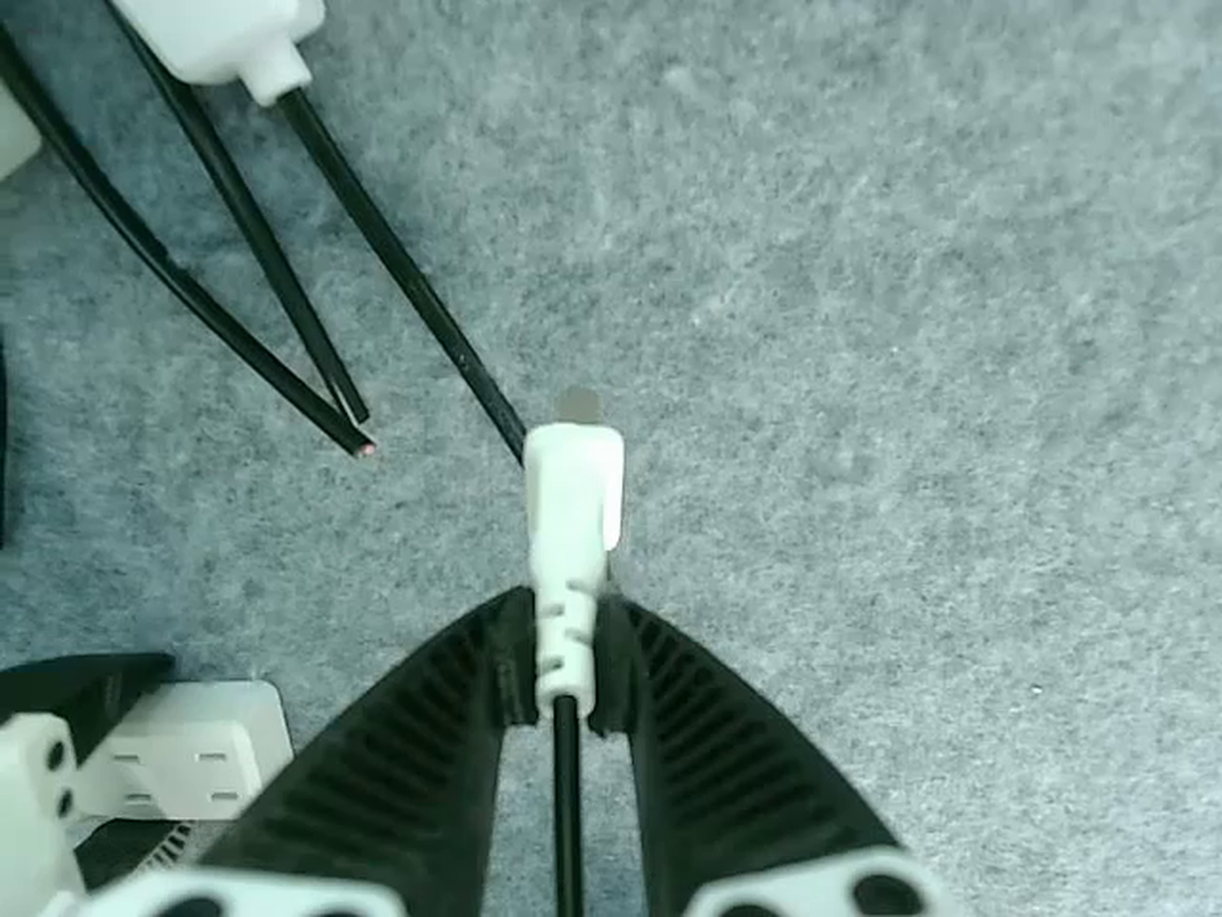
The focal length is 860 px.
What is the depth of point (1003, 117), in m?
0.169
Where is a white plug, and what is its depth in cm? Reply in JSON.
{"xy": [575, 459], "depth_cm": 13.0}
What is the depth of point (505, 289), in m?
0.182
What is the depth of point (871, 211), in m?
0.176
